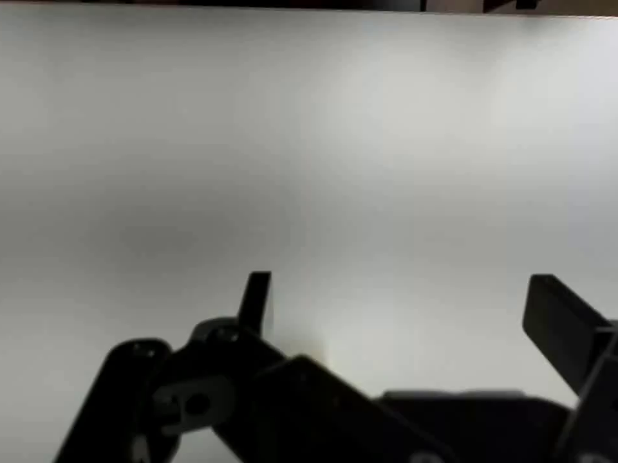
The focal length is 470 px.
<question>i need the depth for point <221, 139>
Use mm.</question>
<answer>543</answer>
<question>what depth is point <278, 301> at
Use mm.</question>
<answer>609</answer>
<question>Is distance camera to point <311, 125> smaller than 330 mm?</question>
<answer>No.</answer>
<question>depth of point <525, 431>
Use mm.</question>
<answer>86</answer>
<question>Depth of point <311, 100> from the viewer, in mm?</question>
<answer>532</answer>
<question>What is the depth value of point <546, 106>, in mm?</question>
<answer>539</answer>
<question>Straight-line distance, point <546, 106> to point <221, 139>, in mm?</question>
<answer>373</answer>
